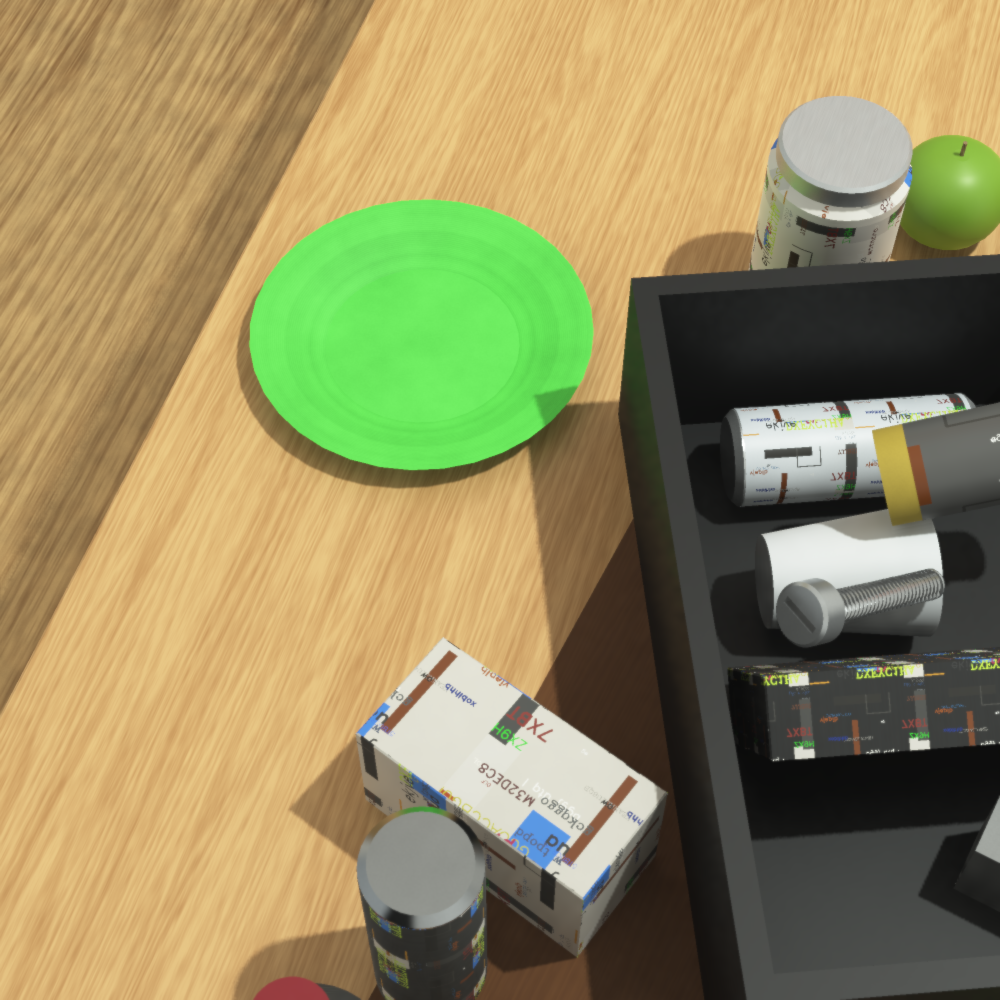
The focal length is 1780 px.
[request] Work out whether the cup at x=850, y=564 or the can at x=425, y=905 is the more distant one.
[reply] the cup
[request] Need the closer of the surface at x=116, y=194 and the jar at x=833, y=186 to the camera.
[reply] the jar at x=833, y=186
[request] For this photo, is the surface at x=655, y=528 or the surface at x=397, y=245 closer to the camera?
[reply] the surface at x=655, y=528
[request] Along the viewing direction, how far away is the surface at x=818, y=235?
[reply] 96.8 cm
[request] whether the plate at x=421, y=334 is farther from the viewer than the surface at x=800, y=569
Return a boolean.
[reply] true
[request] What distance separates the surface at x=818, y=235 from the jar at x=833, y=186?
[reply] 3.4 cm
